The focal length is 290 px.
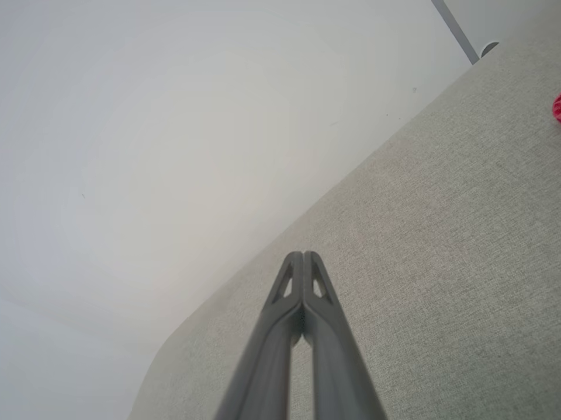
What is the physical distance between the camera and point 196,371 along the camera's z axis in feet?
1.40

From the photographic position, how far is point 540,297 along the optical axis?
143mm

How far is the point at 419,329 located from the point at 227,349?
27.3cm

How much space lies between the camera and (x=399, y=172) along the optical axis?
0.31 meters

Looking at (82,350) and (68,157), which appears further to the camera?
(82,350)

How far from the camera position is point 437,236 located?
0.22m

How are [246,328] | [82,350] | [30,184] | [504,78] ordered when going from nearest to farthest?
[504,78], [246,328], [30,184], [82,350]

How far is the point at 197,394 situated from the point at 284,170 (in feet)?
1.42

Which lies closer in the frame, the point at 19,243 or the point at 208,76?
the point at 208,76

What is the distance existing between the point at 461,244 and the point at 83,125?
66.0 centimetres

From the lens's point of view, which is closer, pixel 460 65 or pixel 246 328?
pixel 246 328

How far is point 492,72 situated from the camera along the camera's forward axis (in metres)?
0.29

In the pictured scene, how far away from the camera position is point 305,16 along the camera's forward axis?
490mm

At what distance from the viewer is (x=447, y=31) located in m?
0.48

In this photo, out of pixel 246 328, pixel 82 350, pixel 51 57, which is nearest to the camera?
pixel 246 328

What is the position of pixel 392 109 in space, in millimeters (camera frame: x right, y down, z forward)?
(224, -200, 562)

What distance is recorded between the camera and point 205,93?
561 millimetres

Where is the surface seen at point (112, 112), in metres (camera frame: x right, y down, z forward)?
(-0.320, -0.185, 0.568)

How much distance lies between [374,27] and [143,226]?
2.074ft

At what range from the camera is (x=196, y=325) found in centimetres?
56.2

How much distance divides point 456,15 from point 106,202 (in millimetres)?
795

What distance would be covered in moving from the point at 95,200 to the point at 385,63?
677 mm

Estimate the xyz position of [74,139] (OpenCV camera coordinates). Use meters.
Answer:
(-0.406, -0.139, 0.591)
